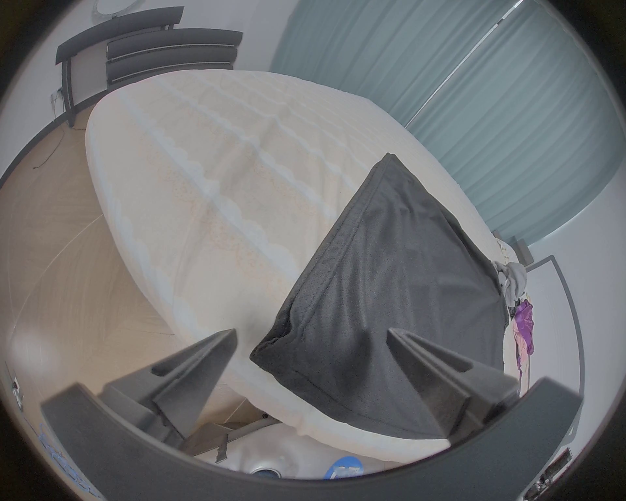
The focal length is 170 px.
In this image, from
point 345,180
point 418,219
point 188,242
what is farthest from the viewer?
point 418,219

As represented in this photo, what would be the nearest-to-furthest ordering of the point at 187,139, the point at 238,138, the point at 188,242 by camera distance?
the point at 188,242, the point at 187,139, the point at 238,138

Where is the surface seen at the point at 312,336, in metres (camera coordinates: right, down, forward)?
(0.000, 0.057, 0.105)

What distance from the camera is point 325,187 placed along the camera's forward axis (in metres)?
0.187

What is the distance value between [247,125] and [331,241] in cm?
18.6

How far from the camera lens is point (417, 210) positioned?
0.263m

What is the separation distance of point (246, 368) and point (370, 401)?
3.71 inches

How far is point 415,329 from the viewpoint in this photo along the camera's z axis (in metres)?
0.145

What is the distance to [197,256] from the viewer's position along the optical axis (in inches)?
4.01

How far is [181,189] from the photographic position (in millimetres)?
112

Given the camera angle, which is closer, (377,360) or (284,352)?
(284,352)

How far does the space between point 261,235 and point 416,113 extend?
1.683 meters

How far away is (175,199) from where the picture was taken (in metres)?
0.108

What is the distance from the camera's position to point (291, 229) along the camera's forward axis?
14.2 centimetres

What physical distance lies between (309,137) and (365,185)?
11.3cm

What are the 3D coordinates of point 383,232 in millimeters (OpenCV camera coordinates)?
(83, -22, 189)

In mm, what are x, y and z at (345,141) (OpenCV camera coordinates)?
(60, -202, 276)

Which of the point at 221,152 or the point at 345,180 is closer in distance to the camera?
the point at 221,152

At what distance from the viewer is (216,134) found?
15.1 cm

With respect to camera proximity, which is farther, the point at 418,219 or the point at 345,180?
the point at 418,219

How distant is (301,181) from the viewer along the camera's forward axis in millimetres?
174

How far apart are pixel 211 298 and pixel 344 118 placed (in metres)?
0.478

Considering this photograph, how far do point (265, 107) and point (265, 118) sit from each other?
0.179ft
